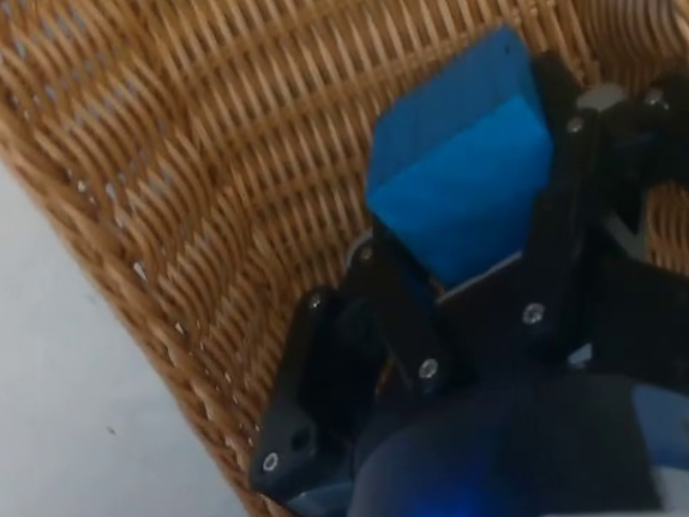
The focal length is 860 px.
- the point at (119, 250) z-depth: 25.4 cm.
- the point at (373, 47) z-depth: 26.4 cm.
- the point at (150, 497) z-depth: 39.9 cm.
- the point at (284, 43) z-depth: 26.6 cm.
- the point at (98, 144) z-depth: 25.1 cm.
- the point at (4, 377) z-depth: 36.3 cm.
